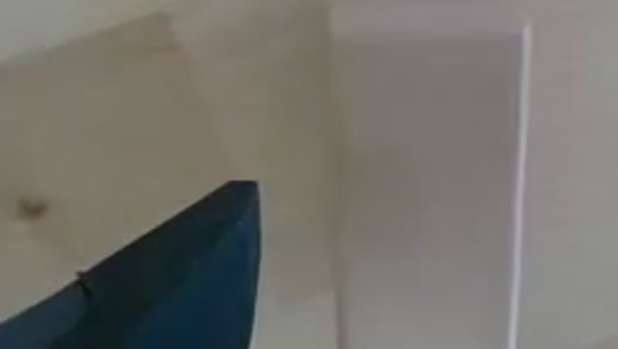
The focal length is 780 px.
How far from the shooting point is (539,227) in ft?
0.54

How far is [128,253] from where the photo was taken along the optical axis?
0.276ft

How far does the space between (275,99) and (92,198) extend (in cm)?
4.3

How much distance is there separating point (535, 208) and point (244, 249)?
85mm

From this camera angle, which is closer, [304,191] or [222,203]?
[222,203]

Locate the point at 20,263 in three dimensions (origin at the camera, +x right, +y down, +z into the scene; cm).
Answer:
(-5.9, 1.8, 16.8)

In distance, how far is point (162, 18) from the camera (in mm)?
144

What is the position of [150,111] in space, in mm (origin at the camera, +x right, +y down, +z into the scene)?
(-31, -12, 152)

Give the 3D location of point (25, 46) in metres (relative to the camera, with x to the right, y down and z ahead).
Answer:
(-0.053, -0.024, 0.147)

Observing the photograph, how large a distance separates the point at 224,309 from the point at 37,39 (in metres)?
0.08

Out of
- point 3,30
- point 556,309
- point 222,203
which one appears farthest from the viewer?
point 556,309

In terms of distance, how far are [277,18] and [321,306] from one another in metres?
0.07

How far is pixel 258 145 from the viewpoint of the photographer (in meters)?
0.16

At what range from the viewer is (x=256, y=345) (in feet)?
0.58

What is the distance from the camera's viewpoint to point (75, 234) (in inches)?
6.48

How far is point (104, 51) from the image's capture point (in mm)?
147

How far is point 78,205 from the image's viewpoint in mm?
162

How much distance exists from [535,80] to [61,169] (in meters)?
0.10

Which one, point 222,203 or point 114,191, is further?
point 114,191

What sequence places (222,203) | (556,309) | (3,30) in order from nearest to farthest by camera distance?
1. (222,203)
2. (3,30)
3. (556,309)

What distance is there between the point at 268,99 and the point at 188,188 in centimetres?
2.5

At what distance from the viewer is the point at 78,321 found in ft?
0.23
